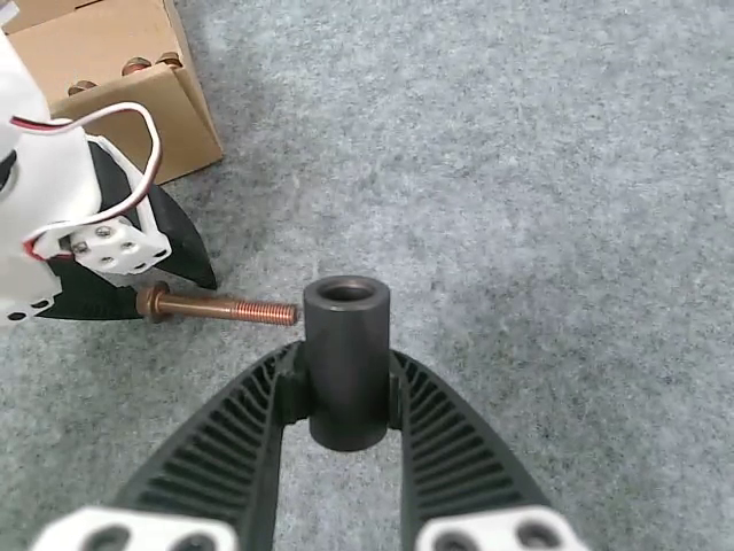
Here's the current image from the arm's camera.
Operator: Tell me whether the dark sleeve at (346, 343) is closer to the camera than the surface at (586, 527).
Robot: Yes
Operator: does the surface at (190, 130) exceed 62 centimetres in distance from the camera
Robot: No
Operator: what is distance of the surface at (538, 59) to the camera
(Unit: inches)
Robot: ~12.1 inches
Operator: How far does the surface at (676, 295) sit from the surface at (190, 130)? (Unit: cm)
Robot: ~24.9 centimetres
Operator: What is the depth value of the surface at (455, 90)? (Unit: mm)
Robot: ~302 millimetres
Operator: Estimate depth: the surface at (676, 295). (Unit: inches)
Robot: ~9.3 inches
